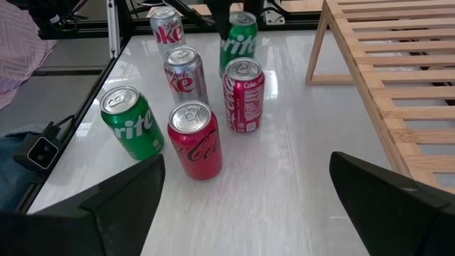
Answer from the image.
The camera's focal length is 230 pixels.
Query: When handing tools across in bottom-to-top image order, which of the red Coca-Cola can @ <193, 131> or the silver can @ <183, 70> passes over last?
Result: The silver can
Query: From the camera's view, is it false that the green can @ <126, 114> is to the left of the gripper?
Result: No
